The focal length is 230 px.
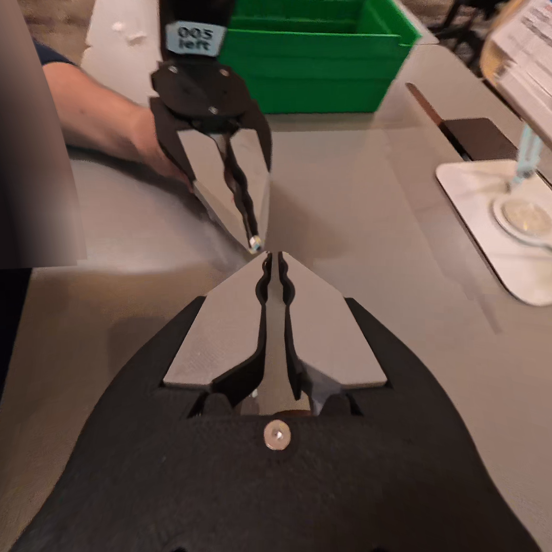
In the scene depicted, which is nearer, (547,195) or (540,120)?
(540,120)

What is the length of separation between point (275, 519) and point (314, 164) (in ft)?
1.195

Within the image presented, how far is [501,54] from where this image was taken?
241 mm

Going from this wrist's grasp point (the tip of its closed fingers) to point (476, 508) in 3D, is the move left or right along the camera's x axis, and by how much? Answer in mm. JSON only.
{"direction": "right", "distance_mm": 36}

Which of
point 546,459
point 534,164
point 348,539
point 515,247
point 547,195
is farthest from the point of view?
point 547,195

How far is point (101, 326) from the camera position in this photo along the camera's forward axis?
0.218 m

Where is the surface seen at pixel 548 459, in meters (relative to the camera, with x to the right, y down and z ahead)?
(0.233, 0.157, 0.198)

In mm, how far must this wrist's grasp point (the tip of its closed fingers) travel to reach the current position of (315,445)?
116

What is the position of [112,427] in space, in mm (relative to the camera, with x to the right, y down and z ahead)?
(-38, 35, 54)

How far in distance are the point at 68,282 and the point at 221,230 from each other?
16.1 centimetres

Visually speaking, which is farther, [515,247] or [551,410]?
[515,247]

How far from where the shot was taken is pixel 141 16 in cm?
48.7

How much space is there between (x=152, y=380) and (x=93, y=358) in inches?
7.68

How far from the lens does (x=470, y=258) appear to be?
0.933 feet

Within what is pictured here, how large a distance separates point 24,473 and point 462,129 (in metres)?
0.686

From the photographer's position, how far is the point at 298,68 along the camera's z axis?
0.319 meters

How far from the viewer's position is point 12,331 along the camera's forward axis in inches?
9.81

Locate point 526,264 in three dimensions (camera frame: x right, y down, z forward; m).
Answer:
(0.305, -0.013, 0.282)

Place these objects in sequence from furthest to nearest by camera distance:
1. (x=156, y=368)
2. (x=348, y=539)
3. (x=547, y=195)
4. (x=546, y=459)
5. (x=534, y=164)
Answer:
(x=547, y=195)
(x=534, y=164)
(x=546, y=459)
(x=156, y=368)
(x=348, y=539)

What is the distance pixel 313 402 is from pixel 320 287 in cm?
14.5

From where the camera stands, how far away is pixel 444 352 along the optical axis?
231 millimetres

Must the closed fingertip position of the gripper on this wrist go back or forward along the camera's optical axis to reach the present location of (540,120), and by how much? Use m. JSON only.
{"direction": "forward", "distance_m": 0.048}

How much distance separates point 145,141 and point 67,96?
125 millimetres

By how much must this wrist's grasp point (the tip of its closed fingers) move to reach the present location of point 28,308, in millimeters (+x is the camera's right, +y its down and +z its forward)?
(-234, 45, 67)

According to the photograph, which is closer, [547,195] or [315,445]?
[315,445]

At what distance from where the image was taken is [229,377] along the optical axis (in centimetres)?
6.5

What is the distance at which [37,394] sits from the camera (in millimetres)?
191
